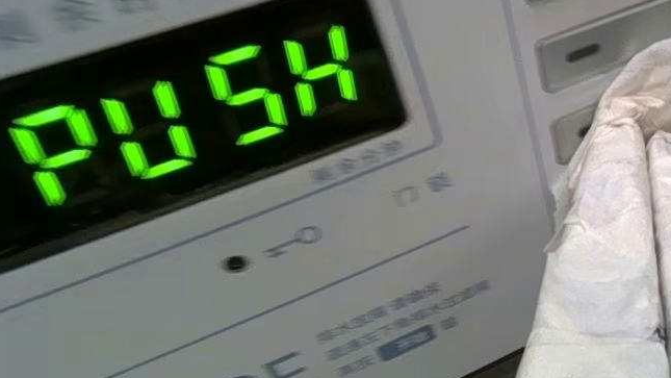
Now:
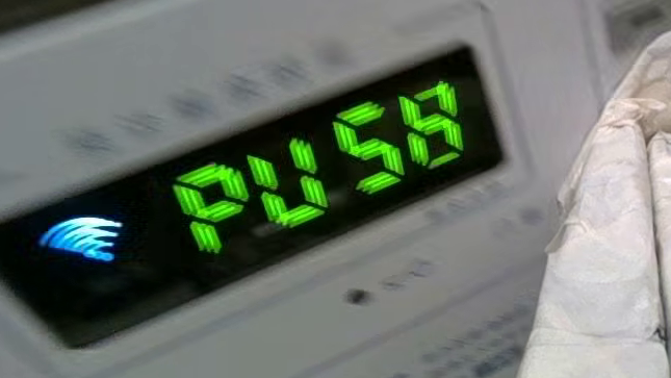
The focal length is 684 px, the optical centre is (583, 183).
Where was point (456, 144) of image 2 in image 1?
[350, 97]
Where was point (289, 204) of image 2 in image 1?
[152, 156]
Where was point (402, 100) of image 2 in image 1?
[287, 45]
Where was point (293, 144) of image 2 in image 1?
[157, 88]
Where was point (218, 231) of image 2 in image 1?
[63, 182]
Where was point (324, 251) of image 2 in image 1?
[191, 209]
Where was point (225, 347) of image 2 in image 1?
[76, 313]
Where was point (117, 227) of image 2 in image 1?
out of view
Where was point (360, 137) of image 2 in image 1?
[236, 85]
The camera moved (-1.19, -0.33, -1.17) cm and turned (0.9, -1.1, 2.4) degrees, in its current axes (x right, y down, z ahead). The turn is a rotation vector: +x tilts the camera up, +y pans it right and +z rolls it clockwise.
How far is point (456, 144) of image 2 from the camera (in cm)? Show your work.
Match in image 1: (350, 97)
Lens distortion: small
With the camera's turn undone = (350, 97) rotated by (-0.9, 1.1, -2.4) degrees = (362, 118)
Disparity in x = 362 - 456 = -94 px
Pixels from centre = 362 - 583 = -221 px
Depth = (focal length * move right - pixels from centre * move ahead) / disparity = (684 * (-1.19) - (-221) * (-1.17)) / (-94) = (-813.96 - 258.57) / (-94) = -1072.53 / (-94) = 11.4 cm
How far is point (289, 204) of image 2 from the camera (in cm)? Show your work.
Match in image 1: (152, 156)
Lens distortion: small
With the camera's turn undone = (152, 156) rotated by (-0.9, 1.1, -2.4) degrees = (170, 185)
Disparity in x = 170 - 289 = -119 px
Pixels from centre = 170 - 583 = -413 px
Depth = (focal length * move right - pixels from centre * move ahead) / disparity = (684 * (-1.19) - (-413) * (-1.17)) / (-119) = (-813.96 - 483.21) / (-119) = -1297.17 / (-119) = 10.9 cm
